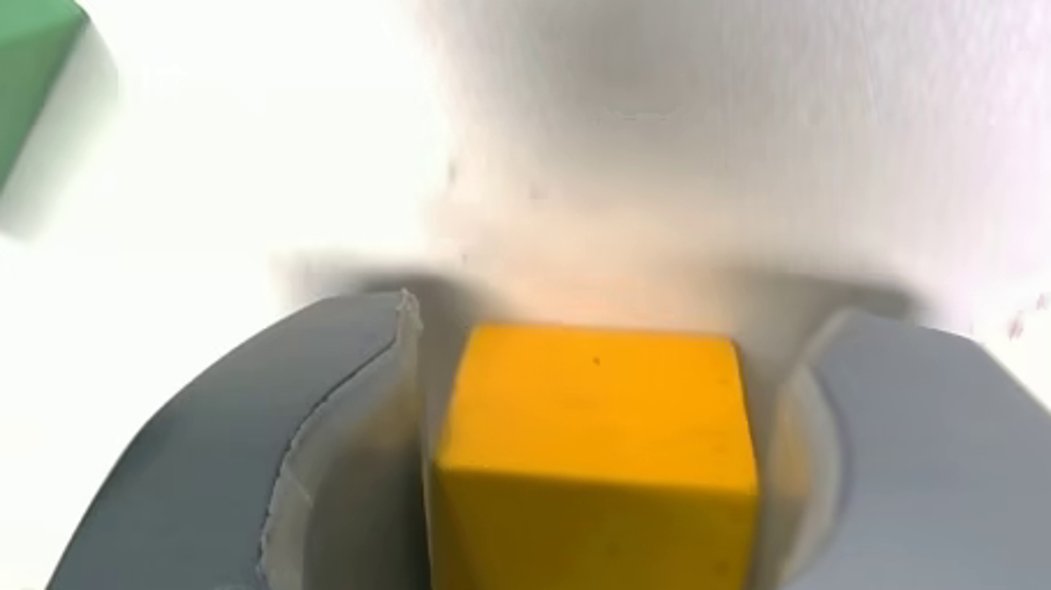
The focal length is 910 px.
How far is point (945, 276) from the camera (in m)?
0.127
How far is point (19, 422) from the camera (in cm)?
18.1
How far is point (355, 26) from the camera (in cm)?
12.6
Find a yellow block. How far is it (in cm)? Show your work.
Position in the image: (596, 482)
Opposite edges: (434, 491), (755, 491)
Span in pixels = 755 − 434 = 321 px
True span ≈ 3.9 cm
Depth = focal length × true span ÷ span in pixels = 910 × 3.9 ÷ 321 = 11.1 cm
